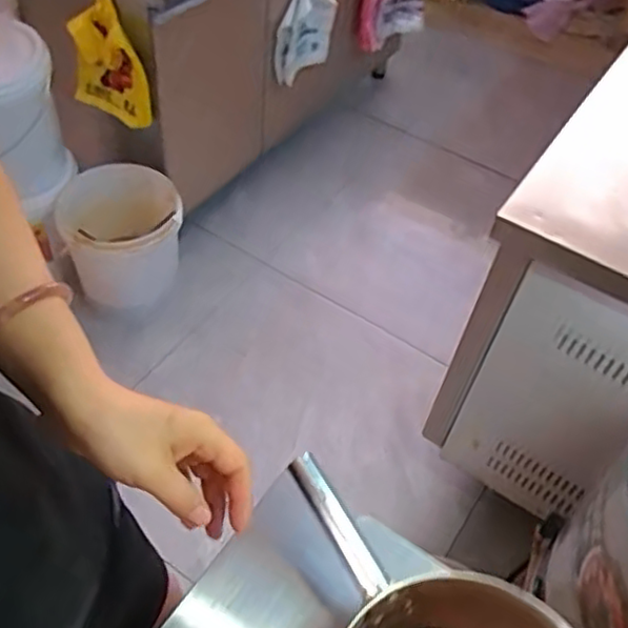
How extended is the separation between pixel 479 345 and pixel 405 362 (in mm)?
628

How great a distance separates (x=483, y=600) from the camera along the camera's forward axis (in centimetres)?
55.7

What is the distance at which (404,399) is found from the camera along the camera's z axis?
175.0cm

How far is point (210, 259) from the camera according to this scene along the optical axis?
2012 millimetres

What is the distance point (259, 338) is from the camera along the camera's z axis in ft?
6.098

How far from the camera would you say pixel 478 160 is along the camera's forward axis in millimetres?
2492

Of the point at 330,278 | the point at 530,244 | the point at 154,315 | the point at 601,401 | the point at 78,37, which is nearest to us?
the point at 530,244

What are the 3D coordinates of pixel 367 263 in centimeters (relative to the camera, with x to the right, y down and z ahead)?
(16.3, -15.4, 212.9)

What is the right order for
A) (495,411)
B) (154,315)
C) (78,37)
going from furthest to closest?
(154,315) → (78,37) → (495,411)

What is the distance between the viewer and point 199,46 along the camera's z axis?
6.316 ft

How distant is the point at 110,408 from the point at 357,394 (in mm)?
1364

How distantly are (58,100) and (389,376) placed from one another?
43.61 inches

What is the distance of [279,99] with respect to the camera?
210.4 cm

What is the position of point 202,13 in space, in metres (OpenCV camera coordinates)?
(-0.302, -0.813, 1.870)

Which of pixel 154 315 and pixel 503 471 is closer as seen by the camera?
pixel 503 471

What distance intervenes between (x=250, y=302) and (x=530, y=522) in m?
0.912

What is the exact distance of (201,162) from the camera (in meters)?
2.131

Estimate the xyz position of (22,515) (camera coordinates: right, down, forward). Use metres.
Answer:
(-0.188, 0.130, 0.436)

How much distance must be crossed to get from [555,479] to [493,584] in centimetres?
83.3

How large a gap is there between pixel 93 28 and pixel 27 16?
9.13 inches

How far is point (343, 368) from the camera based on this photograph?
1.819 m

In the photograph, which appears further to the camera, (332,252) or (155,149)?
(332,252)

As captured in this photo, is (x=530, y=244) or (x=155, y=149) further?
(x=155, y=149)
